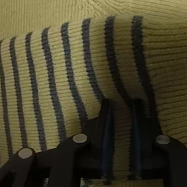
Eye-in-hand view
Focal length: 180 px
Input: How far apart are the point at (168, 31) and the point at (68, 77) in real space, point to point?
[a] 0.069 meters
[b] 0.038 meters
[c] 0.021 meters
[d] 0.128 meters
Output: [a]
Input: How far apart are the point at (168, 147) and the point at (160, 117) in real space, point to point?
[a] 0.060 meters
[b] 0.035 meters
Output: [b]
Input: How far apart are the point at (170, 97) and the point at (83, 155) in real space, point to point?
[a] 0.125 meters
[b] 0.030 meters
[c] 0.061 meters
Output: [c]
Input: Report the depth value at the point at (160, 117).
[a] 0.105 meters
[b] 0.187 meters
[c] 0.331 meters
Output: [a]
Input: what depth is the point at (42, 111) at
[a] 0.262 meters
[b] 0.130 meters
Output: [b]
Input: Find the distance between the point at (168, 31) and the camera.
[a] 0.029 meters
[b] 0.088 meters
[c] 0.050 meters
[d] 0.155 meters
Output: [b]
